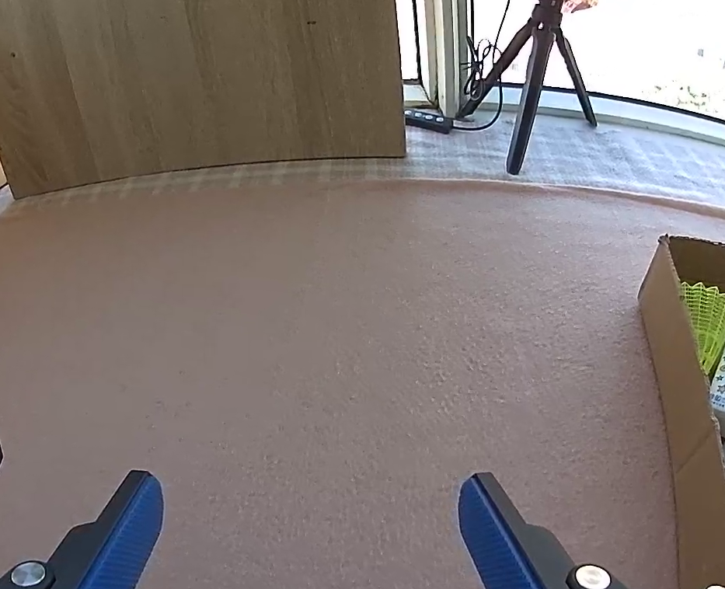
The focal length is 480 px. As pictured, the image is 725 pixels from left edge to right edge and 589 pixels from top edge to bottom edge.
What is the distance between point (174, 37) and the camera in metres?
0.44

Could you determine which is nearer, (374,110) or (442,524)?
(442,524)

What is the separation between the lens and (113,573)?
0.07 metres

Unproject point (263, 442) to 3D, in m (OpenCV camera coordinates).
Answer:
(-0.061, 0.091, 0.283)

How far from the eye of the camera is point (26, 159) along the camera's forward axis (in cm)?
52.7

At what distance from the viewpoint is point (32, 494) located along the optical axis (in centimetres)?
25.7

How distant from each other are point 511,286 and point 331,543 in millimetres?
230

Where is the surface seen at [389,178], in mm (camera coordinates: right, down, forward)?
(28, -115, 467)

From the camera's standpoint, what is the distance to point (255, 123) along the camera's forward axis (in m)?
0.50

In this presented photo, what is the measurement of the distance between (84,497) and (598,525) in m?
0.32

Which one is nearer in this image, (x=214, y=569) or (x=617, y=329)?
(x=214, y=569)

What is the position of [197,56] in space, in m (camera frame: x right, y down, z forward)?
(-0.168, -0.262, 0.450)

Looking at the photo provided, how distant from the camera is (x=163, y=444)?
0.28 m

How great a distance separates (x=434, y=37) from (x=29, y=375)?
558mm

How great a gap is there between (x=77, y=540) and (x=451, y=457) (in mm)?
230

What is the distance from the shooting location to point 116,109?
0.49 metres

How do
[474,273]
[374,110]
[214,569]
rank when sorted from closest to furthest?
[214,569] → [474,273] → [374,110]

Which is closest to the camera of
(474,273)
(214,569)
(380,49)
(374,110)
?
(214,569)

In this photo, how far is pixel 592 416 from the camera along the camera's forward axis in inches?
10.95

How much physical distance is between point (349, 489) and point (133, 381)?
182 mm

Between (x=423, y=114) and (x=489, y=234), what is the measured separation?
229mm

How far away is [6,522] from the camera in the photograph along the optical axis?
0.24 meters
